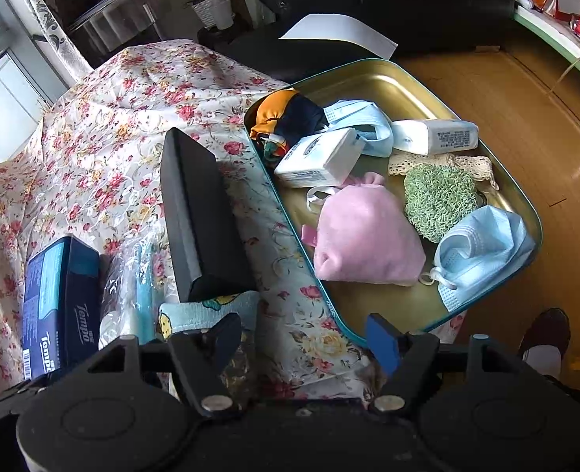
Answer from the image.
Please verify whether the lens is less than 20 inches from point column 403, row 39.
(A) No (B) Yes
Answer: A
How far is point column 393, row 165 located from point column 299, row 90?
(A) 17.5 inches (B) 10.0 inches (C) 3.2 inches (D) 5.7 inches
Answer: D
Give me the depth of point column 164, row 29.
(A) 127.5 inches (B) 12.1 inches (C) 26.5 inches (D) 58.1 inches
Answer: C
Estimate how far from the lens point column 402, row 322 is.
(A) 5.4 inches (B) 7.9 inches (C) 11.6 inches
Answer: B
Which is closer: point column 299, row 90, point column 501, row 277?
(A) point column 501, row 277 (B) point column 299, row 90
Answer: A
